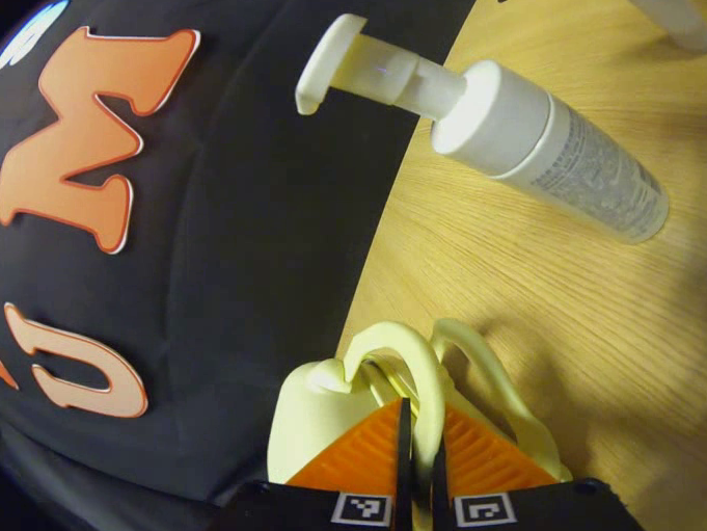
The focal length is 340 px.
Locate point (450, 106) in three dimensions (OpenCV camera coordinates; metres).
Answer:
(0.031, -0.063, 0.099)

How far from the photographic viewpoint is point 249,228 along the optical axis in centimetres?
46.6

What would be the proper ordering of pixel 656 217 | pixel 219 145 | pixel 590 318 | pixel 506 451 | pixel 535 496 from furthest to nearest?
pixel 219 145
pixel 590 318
pixel 656 217
pixel 506 451
pixel 535 496

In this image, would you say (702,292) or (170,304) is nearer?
(702,292)

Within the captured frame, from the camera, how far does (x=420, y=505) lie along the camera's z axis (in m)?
0.075

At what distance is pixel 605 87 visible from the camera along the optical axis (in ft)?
0.526

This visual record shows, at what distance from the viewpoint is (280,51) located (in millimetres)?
322

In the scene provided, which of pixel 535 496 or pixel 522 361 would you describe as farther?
pixel 522 361

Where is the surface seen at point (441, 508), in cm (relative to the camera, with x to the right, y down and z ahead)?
(1.9, 7.3, 6.3)

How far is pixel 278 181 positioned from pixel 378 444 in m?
0.406

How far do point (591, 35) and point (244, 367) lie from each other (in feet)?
2.361

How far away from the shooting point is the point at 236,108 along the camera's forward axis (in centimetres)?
36.1

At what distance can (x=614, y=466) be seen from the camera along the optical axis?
105 millimetres

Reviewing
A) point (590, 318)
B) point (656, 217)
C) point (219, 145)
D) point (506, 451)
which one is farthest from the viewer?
point (219, 145)

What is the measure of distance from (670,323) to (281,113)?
448 millimetres

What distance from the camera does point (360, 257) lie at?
0.541 m

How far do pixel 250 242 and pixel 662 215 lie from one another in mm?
478

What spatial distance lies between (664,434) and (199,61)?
564 millimetres

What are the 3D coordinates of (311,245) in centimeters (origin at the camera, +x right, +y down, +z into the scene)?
(-6.5, -3.4, 50.9)

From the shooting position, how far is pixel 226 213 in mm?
446

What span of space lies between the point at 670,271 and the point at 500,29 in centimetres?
40.4

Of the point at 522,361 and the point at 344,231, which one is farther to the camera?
the point at 344,231

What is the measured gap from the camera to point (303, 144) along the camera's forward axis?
0.411m
